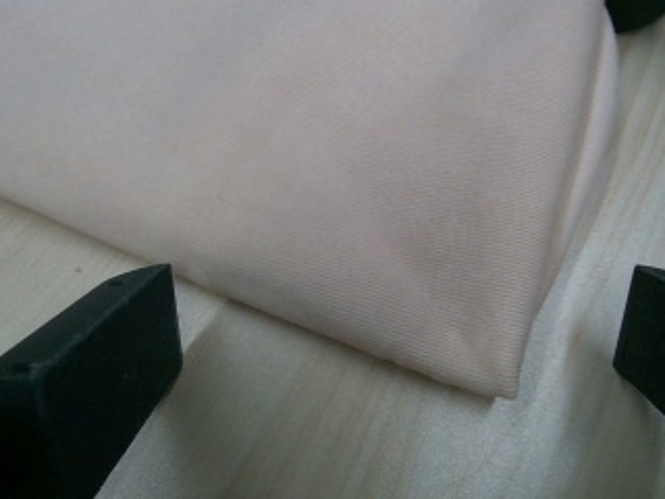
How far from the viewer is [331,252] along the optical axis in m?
0.102

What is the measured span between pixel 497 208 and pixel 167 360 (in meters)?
0.073

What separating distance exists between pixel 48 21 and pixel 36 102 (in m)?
0.034

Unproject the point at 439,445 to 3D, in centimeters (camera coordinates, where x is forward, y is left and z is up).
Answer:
(8.9, -2.1, -3.9)

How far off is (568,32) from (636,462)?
0.100 m

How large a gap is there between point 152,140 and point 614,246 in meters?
0.124

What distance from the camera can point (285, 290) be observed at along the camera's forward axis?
0.102 m

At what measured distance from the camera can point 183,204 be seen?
0.386 feet

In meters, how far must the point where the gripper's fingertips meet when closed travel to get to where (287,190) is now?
0.035

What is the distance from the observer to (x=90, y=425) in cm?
6.2

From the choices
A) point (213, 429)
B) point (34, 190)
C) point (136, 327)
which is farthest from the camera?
point (34, 190)

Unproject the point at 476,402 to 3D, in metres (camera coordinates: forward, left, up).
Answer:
(0.092, -0.030, -0.032)

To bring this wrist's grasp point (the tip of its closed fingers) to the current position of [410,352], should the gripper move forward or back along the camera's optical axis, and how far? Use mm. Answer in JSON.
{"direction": "back", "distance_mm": 19}

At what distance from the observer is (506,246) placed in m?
0.094

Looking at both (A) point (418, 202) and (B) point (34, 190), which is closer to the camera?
(A) point (418, 202)

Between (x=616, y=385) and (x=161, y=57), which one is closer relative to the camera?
(x=616, y=385)

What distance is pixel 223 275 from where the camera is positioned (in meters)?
0.107

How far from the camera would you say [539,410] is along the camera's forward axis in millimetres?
90

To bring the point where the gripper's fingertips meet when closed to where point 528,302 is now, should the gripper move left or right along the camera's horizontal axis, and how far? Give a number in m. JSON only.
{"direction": "right", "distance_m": 0.024}

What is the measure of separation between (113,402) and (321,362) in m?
0.043

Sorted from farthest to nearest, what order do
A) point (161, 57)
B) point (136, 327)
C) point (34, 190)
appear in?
point (161, 57) > point (34, 190) > point (136, 327)

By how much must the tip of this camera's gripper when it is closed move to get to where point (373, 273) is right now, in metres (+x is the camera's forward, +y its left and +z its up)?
(-0.014, 0.007, 0.002)

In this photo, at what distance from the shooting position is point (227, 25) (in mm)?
145

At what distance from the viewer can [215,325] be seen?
0.103 metres

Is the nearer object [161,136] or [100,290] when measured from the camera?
[100,290]

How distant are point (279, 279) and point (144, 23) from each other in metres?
0.104

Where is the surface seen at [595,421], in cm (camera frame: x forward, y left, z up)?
(8.9, -5.4, -3.5)
